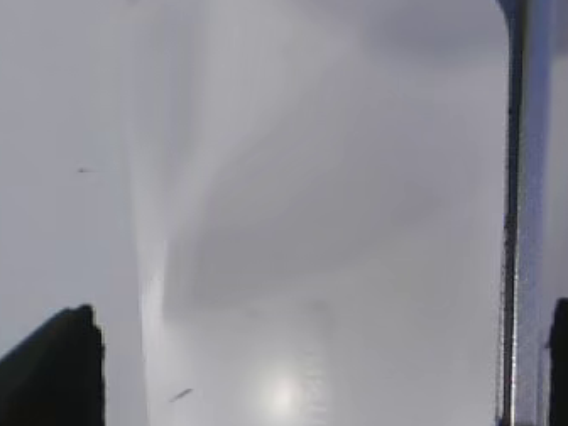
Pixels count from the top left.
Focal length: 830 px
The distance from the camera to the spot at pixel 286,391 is 15.2 centimetres.
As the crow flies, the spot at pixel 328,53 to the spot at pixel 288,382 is 5.9 centimetres.
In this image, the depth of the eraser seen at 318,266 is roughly 14.5 centimetres.
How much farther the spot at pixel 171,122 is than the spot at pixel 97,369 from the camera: 2.2 centimetres.
